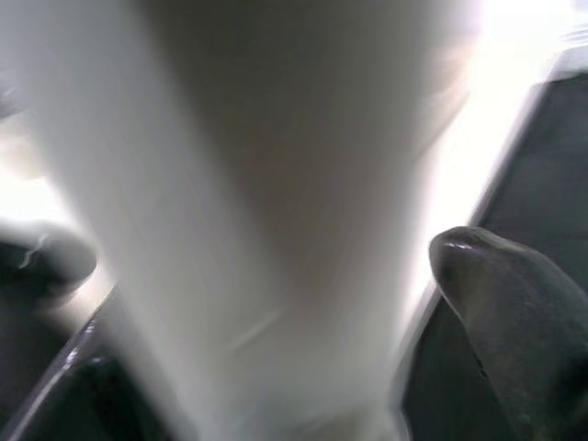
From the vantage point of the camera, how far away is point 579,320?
5.6 cm

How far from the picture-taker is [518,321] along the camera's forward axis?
0.065 metres

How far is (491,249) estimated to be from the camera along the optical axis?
7.8cm

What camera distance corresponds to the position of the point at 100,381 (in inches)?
2.52

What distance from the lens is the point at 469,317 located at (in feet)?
0.262
